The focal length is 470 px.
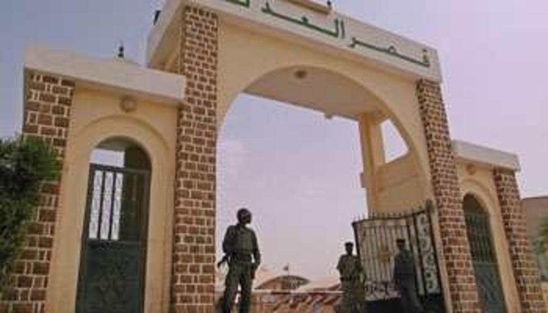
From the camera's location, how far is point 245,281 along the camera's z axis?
6.54 m

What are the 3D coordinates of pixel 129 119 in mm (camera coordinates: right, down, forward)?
(-2095, -534, 6785)

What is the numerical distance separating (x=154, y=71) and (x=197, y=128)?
104 cm

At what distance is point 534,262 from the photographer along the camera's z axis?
10.3 m

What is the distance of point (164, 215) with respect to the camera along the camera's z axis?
6629 millimetres

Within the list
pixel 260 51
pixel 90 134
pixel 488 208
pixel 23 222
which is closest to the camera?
pixel 23 222

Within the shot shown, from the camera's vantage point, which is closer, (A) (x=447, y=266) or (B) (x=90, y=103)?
(B) (x=90, y=103)

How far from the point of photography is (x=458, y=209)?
30.2 ft

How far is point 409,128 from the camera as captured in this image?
9.62 metres

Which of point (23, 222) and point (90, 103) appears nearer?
point (23, 222)

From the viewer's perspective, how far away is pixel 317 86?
1002cm

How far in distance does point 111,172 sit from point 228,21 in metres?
3.30

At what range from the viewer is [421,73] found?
1015cm

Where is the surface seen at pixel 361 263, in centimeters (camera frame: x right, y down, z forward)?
(179, 219, 961)

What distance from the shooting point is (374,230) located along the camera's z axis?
32.0 ft

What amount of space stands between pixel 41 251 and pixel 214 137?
2819mm

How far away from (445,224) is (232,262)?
178 inches

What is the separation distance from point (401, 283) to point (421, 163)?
2602mm

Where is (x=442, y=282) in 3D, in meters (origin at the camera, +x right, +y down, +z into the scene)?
(3.10, 2.31, 8.59)

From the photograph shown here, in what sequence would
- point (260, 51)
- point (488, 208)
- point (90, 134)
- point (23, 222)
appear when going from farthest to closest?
point (488, 208), point (260, 51), point (90, 134), point (23, 222)

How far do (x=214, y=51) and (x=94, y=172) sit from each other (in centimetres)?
270

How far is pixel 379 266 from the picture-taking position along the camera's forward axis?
31.1 ft

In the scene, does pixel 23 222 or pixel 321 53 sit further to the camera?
pixel 321 53
